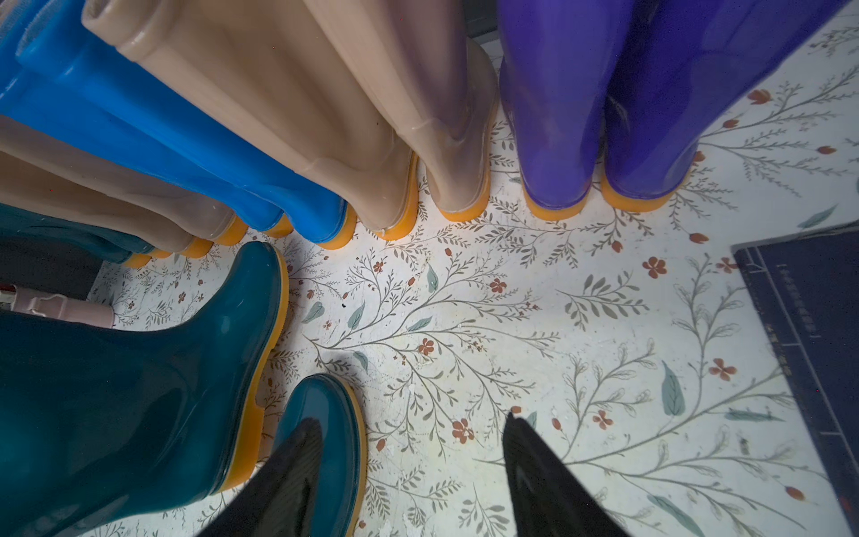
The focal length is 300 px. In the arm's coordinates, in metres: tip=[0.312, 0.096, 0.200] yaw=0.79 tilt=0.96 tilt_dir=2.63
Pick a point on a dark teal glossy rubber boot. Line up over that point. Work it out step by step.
Dark teal glossy rubber boot: at (132, 415)
Where the gripper would land: (497, 425)
Error right in the picture: about -0.246 m
Error up in the picture: about 0.004 m
Picture right, in the arm's axes = (cos(yaw), sin(yaw)) = (cos(0.79), sin(0.79)) = (0.704, 0.710)
Picture up, in the arm's axes = (-sin(yaw), cos(yaw)) = (-0.710, 0.704)
Move = error right * picture right + error up * picture up = -0.246 * (0.704, 0.710) + 0.004 * (-0.710, 0.704) = (-0.176, -0.172) m
Target = tip + move = (0.312, 0.096) + (-0.176, -0.172) = (0.136, -0.076) m
Length of the move = sqrt((-0.176)^2 + (-0.172)^2) = 0.246 m
Lined up before the move (within 0.02 m)? 0.246 >= 0.02, so no
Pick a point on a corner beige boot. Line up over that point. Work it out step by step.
Corner beige boot: at (422, 70)
Where the gripper would land: (497, 425)
Error right in the picture: about 0.000 m
Error up in the picture: about 0.172 m
Picture right, in the arm's axes = (cos(yaw), sin(yaw)) = (cos(0.79), sin(0.79)) = (0.704, 0.710)
Picture up, in the arm's axes = (-sin(yaw), cos(yaw)) = (-0.710, 0.704)
Move = error right * picture right + error up * picture up = 0.000 * (0.704, 0.710) + 0.172 * (-0.710, 0.704) = (-0.122, 0.121) m
Target = tip + move = (0.312, 0.096) + (-0.122, 0.121) = (0.190, 0.217) m
Length of the move = sqrt((-0.122)^2 + 0.121^2) = 0.172 m
Lined up before the move (within 0.02 m)? 0.172 >= 0.02, so no
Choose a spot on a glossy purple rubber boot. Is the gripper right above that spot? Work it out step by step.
Glossy purple rubber boot: at (702, 49)
Where the gripper would land: (497, 425)
Error right in the picture: about 0.132 m
Error up in the picture: about 0.151 m
Picture right, in the arm's axes = (cos(yaw), sin(yaw)) = (cos(0.79), sin(0.79)) = (0.704, 0.710)
Picture up, in the arm's axes = (-sin(yaw), cos(yaw)) = (-0.710, 0.704)
Move = error right * picture right + error up * picture up = 0.132 * (0.704, 0.710) + 0.151 * (-0.710, 0.704) = (-0.014, 0.200) m
Target = tip + move = (0.312, 0.096) + (-0.014, 0.200) = (0.298, 0.296) m
Length of the move = sqrt((-0.014)^2 + 0.200^2) = 0.200 m
Lined up (within 0.02 m)? 0.200 >= 0.02, so no
